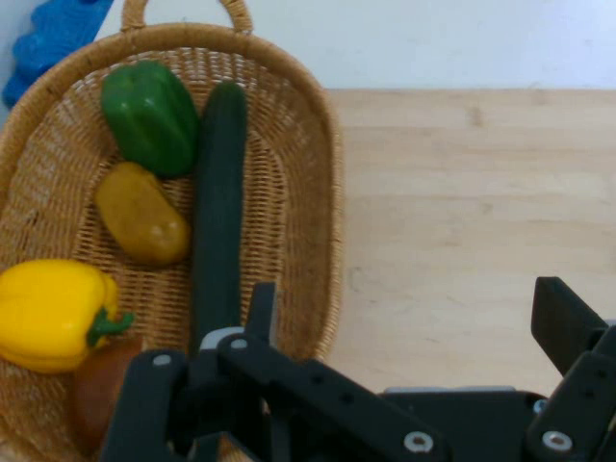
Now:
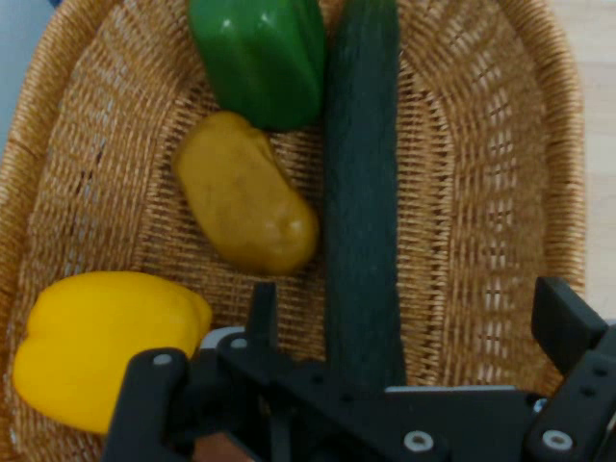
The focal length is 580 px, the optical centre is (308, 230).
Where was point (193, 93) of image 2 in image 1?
[112, 158]
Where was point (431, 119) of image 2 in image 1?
[273, 166]
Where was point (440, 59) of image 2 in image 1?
[277, 128]
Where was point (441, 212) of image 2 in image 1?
[279, 223]
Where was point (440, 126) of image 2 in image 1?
[278, 170]
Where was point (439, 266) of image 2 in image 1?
[278, 257]
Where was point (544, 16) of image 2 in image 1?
[320, 95]
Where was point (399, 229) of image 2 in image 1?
[252, 235]
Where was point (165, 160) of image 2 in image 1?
[90, 201]
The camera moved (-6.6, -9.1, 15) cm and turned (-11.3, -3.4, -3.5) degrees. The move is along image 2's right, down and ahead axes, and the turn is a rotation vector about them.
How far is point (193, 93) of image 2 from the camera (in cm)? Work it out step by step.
Same point in image 1: (112, 158)
Lens distortion: small
With the camera's turn undone = (112, 158) rotated by (11.3, 3.4, 3.5) degrees = (150, 28)
Parallax in y = 28 - 93 = -65 px
Pixels from centre = 28 - 230 = -202 px
Depth = (focal length * move down - pixels from centre * move ahead) / parallax = (580 * (-9.1) - (-202) * 15) / (-65) = (-5278 - (-3030)) / (-65) = -2248 / (-65) = 34.6 cm
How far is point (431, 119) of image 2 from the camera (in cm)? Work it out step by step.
Same point in image 1: (273, 166)
Lens distortion: small
With the camera's turn undone = (273, 166) rotated by (11.3, 3.4, 3.5) degrees = (315, 45)
Parallax in x = 315 - 431 = -116 px
Pixels from centre = 315 - 308 = 7 px
Depth = (focal length * move right - pixels from centre * move ahead) / parallax = (580 * (-6.6) - 7 * 15) / (-116) = (-3828 - 105) / (-116) = -3933 / (-116) = 33.9 cm
